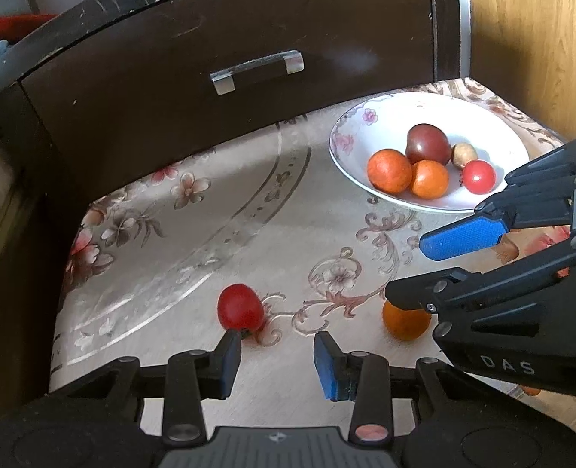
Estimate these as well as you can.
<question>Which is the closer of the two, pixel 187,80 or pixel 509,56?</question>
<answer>Pixel 187,80</answer>
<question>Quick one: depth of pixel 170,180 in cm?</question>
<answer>32.3 cm</answer>
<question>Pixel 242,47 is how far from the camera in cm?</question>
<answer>27.7 cm</answer>
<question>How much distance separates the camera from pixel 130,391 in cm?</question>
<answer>7.1 cm</answer>
